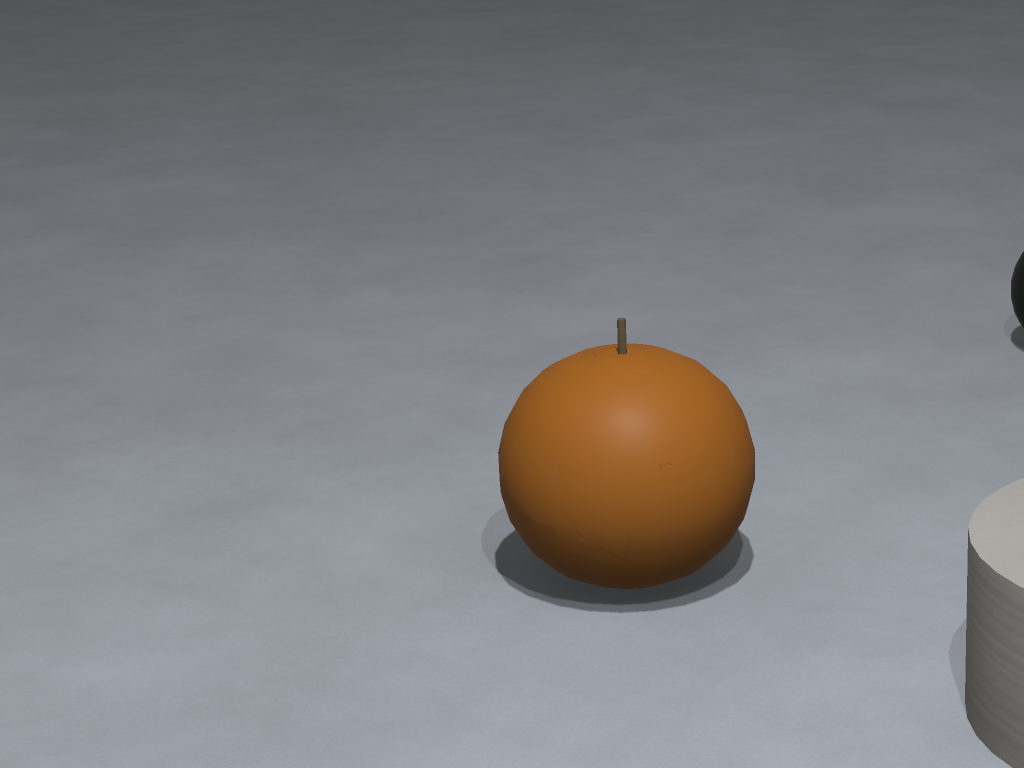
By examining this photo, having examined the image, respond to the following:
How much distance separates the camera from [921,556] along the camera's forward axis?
670 mm

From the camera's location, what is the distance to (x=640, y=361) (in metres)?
0.640

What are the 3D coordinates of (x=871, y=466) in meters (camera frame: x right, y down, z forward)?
(0.117, 0.027, 0.741)

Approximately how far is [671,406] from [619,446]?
0.063 ft

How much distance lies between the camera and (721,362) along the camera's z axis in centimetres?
84.9

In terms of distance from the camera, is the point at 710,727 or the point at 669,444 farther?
the point at 669,444

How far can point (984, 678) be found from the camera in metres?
0.554

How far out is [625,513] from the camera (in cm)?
62.2

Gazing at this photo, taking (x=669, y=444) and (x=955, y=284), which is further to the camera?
(x=955, y=284)

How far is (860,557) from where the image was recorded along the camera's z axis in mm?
671

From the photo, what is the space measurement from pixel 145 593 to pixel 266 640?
2.12 inches

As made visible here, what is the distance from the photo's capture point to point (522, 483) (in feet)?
2.086

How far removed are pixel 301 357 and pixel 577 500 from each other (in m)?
0.277

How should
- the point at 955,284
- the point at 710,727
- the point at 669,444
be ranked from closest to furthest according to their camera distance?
the point at 710,727 < the point at 669,444 < the point at 955,284

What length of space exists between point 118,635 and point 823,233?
46.8cm

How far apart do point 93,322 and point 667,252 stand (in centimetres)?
25.0

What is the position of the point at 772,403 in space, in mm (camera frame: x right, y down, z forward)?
(92, 7, 804)

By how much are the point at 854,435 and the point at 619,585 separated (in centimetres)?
15.7

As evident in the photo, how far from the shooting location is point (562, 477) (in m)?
0.626

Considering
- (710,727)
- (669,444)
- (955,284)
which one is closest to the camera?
(710,727)

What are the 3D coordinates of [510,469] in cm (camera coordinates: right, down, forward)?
(0.0, 2.4, 64.1)

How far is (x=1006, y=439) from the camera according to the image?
759mm

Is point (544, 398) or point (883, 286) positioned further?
point (883, 286)
